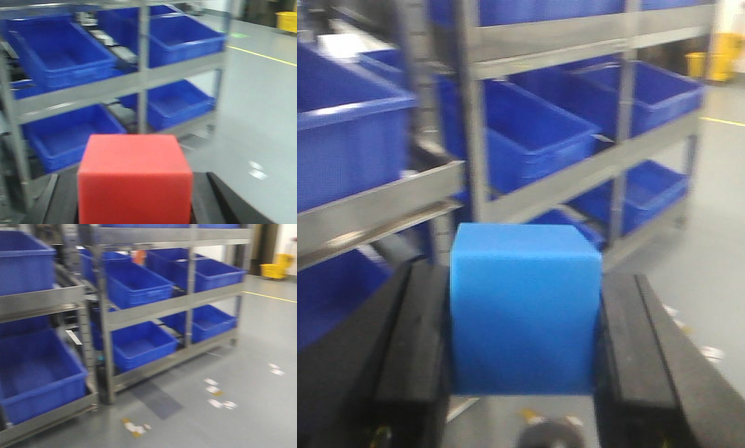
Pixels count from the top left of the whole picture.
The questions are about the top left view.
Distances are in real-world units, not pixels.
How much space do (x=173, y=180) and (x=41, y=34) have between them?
1.558m

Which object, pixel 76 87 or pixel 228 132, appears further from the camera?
pixel 228 132

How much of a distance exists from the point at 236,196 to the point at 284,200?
164.7cm

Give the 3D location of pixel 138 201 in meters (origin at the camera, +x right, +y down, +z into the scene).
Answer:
(-0.003, 0.026, 0.088)

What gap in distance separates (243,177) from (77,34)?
1.173 meters

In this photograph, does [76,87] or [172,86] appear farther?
[172,86]

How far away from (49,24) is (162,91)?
849 mm

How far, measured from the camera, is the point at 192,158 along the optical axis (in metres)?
1.837

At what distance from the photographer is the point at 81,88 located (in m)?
1.255

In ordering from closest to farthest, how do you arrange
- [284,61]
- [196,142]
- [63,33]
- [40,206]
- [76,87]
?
[40,206]
[76,87]
[63,33]
[196,142]
[284,61]

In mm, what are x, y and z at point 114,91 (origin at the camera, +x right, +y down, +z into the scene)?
(-159, -97, 1386)

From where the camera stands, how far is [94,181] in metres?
0.085

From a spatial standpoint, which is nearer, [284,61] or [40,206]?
[40,206]

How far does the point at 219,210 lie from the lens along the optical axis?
93mm

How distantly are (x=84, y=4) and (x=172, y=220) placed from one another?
3.490 ft

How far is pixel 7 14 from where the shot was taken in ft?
2.963

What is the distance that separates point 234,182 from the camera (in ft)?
5.423

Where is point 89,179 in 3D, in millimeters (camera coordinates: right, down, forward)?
(-17, 19, 85)

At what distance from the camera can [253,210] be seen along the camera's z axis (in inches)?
3.45

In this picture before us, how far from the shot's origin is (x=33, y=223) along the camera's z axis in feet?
0.268

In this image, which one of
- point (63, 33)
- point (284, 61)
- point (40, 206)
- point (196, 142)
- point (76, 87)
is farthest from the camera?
point (284, 61)

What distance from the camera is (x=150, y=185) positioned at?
0.288 ft

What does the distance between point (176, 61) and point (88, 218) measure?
59.95 inches
